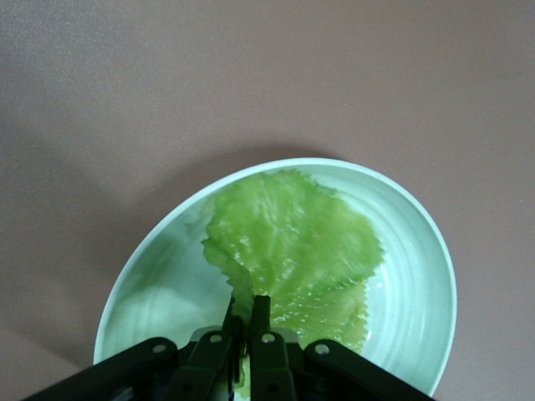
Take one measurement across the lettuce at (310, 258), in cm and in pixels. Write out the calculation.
Real size ≈ 9.0 cm
Edges: (206, 236), (374, 273)
Apparent size = √((374 − 206)² + (273 − 236)²) = 172 px
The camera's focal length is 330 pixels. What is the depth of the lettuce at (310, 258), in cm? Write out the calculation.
Distance from the camera = focal length × real size ÷ apparent size = 330 × 9.0 ÷ 172 = 17.3 cm
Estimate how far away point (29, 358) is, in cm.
15.6
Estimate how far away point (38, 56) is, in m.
0.138
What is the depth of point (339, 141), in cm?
18.4
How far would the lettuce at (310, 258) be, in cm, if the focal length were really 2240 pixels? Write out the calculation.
Distance from the camera = focal length × real size ÷ apparent size = 2240 × 9.0 ÷ 172 = 117.2 cm
